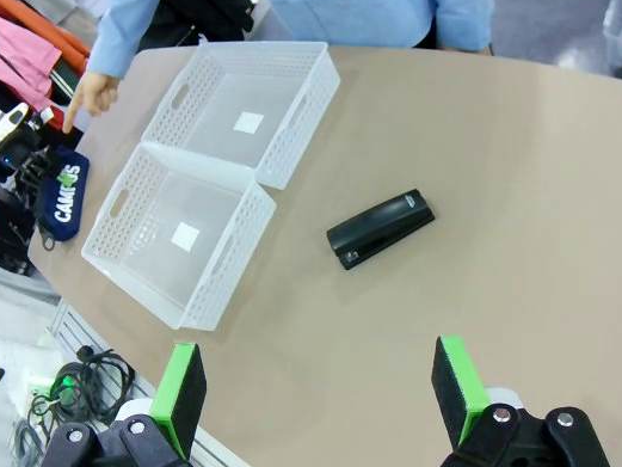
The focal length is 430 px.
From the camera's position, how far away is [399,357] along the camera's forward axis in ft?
1.425

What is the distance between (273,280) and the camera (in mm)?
544

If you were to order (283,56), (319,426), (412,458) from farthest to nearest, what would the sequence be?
(283,56), (319,426), (412,458)

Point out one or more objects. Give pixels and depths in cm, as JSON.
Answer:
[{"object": "small white sticker", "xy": [183, 233], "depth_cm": 65.4}]

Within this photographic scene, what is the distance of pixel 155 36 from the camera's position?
7.077 ft

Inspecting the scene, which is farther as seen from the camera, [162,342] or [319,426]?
[162,342]

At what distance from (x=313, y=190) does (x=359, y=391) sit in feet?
0.862

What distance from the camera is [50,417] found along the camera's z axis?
791 mm

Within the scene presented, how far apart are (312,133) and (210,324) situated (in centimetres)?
29.5

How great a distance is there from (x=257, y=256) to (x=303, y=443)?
0.814 ft

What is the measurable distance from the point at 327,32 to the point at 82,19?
10.289 ft

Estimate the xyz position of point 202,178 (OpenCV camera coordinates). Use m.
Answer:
(-0.172, -0.086, 0.667)

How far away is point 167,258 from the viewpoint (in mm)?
650

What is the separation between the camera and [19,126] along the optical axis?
0.725 meters

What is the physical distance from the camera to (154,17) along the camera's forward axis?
2.092 meters

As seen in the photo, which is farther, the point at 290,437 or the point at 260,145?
the point at 260,145

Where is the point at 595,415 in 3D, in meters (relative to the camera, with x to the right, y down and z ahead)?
(0.265, 0.171, 0.319)

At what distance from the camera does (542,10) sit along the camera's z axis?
60.17 inches
